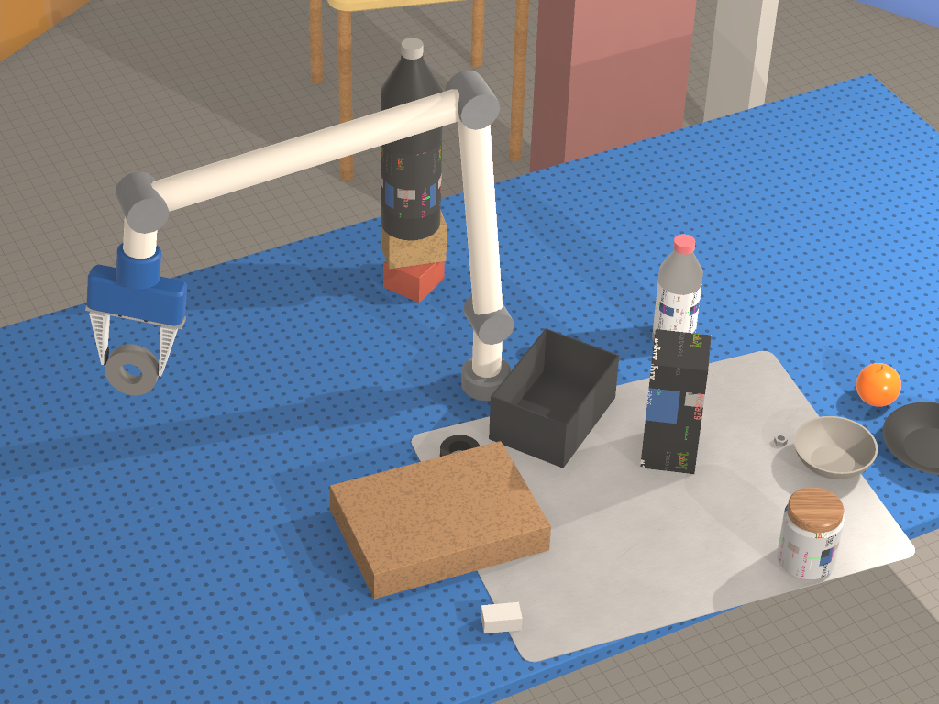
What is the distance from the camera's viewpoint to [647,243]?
3.328m

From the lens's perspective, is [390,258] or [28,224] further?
[28,224]

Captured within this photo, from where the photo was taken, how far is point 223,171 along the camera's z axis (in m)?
2.650

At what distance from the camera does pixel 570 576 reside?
279.4 centimetres

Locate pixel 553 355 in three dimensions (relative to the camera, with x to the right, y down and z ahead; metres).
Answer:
(0.120, 0.005, 3.063)

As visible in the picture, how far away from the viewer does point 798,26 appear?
5.199 meters

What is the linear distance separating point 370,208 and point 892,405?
1.794 m

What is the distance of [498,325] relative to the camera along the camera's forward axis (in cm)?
296.0

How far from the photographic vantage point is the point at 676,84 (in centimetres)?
419.4

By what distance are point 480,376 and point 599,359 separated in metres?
0.169

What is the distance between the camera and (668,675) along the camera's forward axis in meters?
3.651

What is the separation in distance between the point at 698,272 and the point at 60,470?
937mm

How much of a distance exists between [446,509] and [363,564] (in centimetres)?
13.5

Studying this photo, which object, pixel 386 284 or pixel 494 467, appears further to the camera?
pixel 386 284

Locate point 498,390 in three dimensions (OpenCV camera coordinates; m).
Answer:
(0.040, 0.052, 2.944)

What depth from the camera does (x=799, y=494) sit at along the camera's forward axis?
2.772 metres
